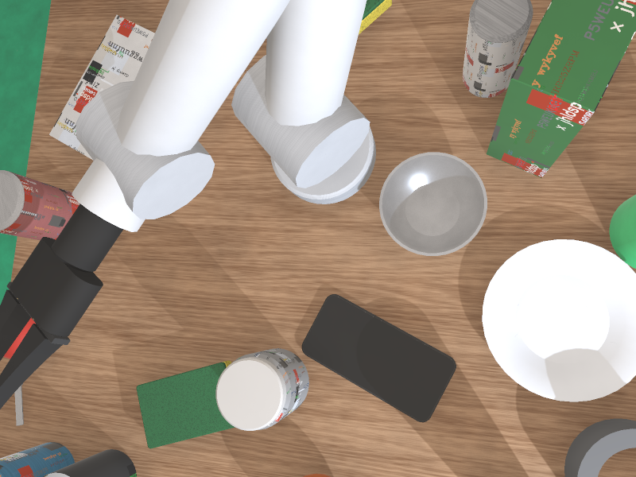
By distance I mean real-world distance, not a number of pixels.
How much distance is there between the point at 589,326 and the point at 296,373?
11.70 inches

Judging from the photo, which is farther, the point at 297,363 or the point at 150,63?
the point at 297,363

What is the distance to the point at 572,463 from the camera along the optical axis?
1.683 feet

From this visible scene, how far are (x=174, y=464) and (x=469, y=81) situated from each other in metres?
0.535

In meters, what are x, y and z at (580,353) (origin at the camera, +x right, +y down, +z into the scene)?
(0.262, 0.115, 0.542)

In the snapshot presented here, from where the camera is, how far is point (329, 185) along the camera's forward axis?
587 mm

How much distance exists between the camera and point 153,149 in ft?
1.504

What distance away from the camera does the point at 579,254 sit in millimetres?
543

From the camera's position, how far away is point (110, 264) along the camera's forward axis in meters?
0.668

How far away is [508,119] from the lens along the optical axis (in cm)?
47.2

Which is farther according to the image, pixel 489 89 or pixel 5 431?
pixel 5 431

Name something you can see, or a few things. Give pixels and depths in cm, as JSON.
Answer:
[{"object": "can", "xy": [494, 44], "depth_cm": 47.8}, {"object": "hex key", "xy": [19, 406], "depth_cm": 66.1}, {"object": "bowl", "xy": [433, 203], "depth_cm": 59.2}, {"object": "box", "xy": [560, 80], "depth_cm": 39.1}]

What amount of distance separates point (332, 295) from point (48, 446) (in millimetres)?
374

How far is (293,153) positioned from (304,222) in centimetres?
16.5

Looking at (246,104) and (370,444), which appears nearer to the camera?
(246,104)

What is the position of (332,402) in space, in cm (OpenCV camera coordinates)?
(1.6, 17.8, 59.0)

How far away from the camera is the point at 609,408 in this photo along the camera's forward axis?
53.4cm

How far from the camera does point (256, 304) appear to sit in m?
0.622
